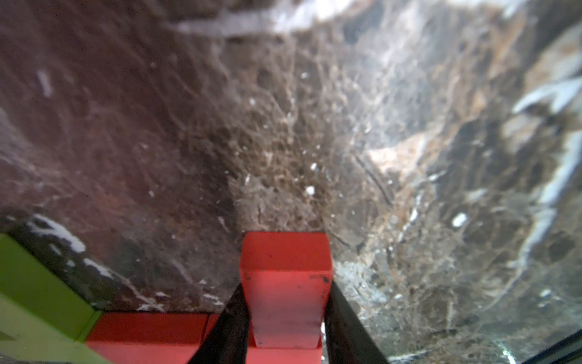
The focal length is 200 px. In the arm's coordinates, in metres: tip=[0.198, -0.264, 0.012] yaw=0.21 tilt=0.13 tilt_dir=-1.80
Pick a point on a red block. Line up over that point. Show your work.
Red block: pixel (285, 261)
Spot straight below the gripper: (286, 291)
Offset right in the image: about 0.001 m
Offset up in the image: about 0.037 m
Image right, in the arm's axes = (cos(yaw), sin(yaw)) = (cos(0.21), sin(0.21)) = (0.978, 0.208)
Image up, in the arm's axes = (-sin(yaw), cos(yaw)) = (-0.208, 0.978)
Move = offset right * image right + offset up * image up = 0.001 * (0.978, 0.208) + 0.037 * (-0.208, 0.978) = (-0.007, 0.036) m
Target = tip + move = (0.198, -0.264) + (-0.007, 0.036) = (0.191, -0.228) m
Length of the move = sqrt((-0.007)^2 + 0.036^2) = 0.037 m
Lined up before moving (within 0.02 m)? 0.037 >= 0.02, so no
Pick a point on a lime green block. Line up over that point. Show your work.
Lime green block: pixel (47, 319)
Spot straight below the gripper: (286, 291)
Offset right in the image: about -0.107 m
Offset up in the image: about -0.005 m
Image right, in the arm's axes = (cos(yaw), sin(yaw)) = (cos(0.21), sin(0.21)) = (0.978, 0.208)
Image up, in the arm's axes = (-sin(yaw), cos(yaw)) = (-0.208, 0.978)
Move = offset right * image right + offset up * image up = -0.107 * (0.978, 0.208) + (-0.005) * (-0.208, 0.978) = (-0.104, -0.027) m
Target = tip + move = (0.198, -0.264) + (-0.104, -0.027) = (0.094, -0.291) m
Length of the move = sqrt((-0.104)^2 + (-0.027)^2) = 0.107 m
Lined up before moving (within 0.02 m)? 0.107 >= 0.02, so no
